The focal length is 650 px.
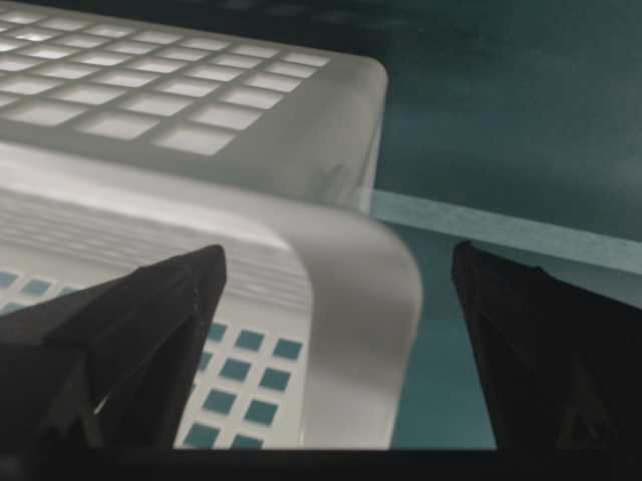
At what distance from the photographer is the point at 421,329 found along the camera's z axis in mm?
257

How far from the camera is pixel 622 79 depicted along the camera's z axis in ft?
0.623

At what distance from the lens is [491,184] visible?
21.8 centimetres

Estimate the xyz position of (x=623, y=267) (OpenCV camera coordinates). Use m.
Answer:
(0.104, 0.006, 0.222)

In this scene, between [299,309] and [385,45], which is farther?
[299,309]

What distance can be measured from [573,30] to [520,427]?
11.9 centimetres

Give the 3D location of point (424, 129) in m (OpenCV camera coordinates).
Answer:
(0.035, -0.039, 0.214)

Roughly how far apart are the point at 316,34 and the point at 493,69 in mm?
56

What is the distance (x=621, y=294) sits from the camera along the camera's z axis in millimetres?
228

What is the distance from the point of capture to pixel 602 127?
199 millimetres

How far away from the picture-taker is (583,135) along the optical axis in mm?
202

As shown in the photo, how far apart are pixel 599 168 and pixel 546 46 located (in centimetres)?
4.3

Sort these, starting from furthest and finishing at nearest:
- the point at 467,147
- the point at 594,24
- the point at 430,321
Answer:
the point at 430,321, the point at 467,147, the point at 594,24

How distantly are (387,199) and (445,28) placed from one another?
0.062m

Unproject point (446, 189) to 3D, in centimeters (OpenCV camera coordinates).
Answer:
(4.4, -2.1, 22.3)

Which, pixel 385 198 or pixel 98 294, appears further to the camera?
pixel 385 198

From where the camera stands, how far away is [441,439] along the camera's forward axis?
0.285 meters

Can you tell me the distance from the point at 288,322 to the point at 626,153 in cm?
13.2

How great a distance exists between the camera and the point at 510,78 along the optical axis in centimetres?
19.8

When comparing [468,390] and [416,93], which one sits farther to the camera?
[468,390]

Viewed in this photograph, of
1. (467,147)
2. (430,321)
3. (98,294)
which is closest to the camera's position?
(98,294)

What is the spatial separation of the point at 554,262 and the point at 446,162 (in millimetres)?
52

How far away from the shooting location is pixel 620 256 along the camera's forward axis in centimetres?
22.0
